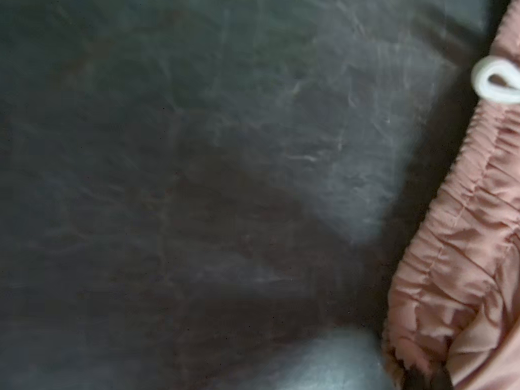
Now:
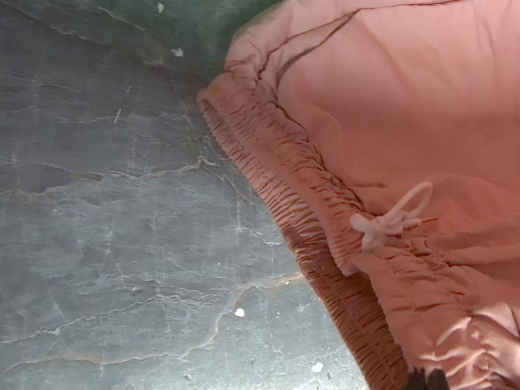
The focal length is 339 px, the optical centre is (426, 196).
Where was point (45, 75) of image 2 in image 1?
out of view
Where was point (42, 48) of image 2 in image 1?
out of view
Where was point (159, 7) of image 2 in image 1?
out of view
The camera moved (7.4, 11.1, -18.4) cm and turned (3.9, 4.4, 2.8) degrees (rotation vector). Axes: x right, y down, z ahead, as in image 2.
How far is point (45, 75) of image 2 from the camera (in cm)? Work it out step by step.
Match in image 1: out of view, so can't triangulate
Estimated depth ≈ 20.2 cm
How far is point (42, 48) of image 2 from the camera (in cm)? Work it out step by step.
Match in image 1: out of view, so can't triangulate
Estimated depth ≈ 20.2 cm
